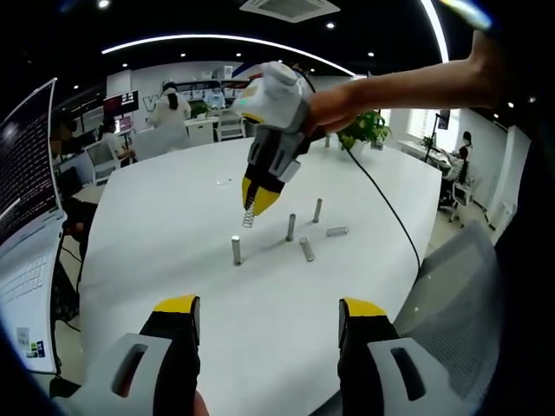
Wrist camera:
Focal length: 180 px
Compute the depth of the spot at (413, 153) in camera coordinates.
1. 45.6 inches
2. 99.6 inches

2

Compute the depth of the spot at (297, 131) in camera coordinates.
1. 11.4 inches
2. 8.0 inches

2

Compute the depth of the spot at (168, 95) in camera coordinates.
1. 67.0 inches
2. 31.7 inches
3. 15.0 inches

1

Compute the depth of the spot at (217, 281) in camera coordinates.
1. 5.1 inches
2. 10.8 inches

2

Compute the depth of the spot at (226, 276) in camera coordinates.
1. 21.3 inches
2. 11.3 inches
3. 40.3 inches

2

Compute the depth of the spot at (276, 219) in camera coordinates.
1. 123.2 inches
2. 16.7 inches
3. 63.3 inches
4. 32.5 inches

2

